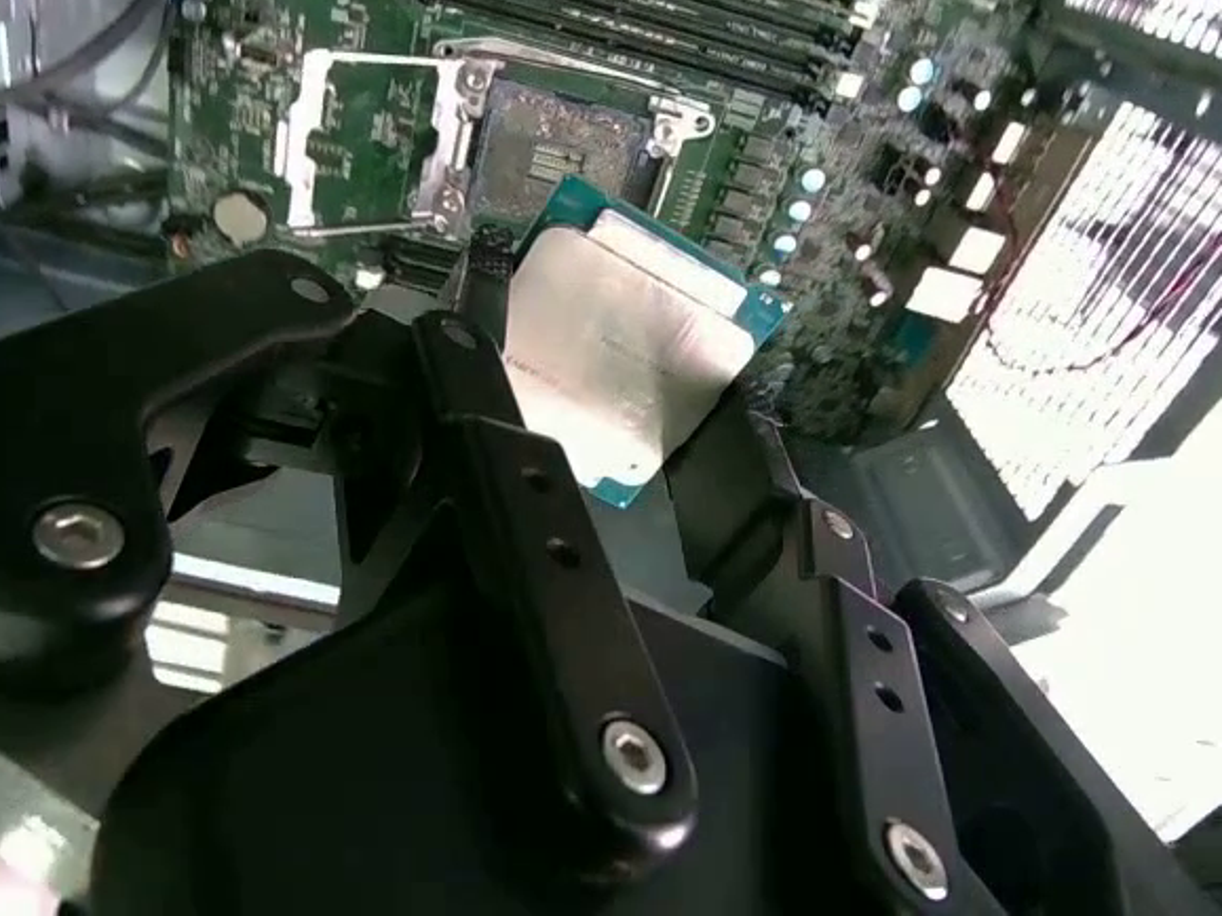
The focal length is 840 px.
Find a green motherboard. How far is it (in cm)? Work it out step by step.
Location: (769, 72)
Edges: (174, 170), (959, 170)
Size in the image = 959 − 174 = 785 px
Real size ≈ 29.4 cm
Depth = focal length × real size / size in the image = 840 × 29.4 / 785 = 31.5 cm
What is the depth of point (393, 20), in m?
0.29
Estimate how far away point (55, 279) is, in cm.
33.2
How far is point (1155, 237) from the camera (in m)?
0.34
